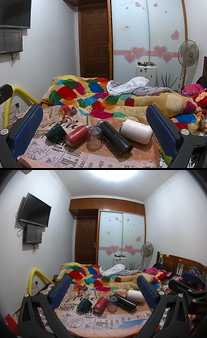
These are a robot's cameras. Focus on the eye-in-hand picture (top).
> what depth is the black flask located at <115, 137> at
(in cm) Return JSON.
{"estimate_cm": 45.4}
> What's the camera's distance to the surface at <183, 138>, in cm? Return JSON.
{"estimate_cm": 7.0}
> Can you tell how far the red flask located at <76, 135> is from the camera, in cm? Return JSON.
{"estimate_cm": 47.3}
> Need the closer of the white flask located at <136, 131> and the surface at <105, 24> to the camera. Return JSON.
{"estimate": "white flask located at <136, 131>"}
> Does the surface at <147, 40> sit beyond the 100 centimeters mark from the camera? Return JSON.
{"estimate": true}
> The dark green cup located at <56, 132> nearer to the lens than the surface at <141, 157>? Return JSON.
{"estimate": false}
